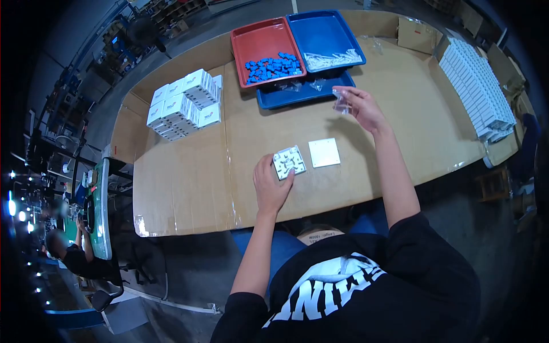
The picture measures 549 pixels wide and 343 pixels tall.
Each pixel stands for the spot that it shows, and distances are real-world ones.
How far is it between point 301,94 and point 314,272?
1.914 ft

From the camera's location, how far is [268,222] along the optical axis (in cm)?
46.5

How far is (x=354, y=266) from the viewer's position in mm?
364

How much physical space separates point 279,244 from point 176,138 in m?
0.59

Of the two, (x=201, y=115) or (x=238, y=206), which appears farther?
(x=201, y=115)

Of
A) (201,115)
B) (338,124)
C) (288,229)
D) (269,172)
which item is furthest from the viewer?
(288,229)

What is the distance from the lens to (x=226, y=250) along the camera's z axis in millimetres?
1160

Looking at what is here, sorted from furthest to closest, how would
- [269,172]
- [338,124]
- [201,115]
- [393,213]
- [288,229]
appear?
[288,229], [201,115], [338,124], [269,172], [393,213]

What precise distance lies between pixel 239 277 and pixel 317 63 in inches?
28.52

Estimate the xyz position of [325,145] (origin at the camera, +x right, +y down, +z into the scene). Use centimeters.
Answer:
(14.6, -9.8, 53.9)

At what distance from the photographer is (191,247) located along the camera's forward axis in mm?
1200

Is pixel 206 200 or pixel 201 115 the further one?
pixel 201 115

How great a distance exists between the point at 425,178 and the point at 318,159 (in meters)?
0.39

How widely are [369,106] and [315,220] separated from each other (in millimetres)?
940

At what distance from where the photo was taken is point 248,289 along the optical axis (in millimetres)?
358

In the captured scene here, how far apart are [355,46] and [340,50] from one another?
72mm

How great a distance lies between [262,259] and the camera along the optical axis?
0.41m

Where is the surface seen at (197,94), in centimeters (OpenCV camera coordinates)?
(-31.2, -31.1, 56.4)

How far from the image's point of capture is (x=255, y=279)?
37.5cm

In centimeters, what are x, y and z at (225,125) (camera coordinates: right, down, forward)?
(-20.9, -19.5, 63.8)

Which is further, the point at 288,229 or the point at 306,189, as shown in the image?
the point at 288,229

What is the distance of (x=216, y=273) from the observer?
1192 mm

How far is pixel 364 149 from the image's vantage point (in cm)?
51.3
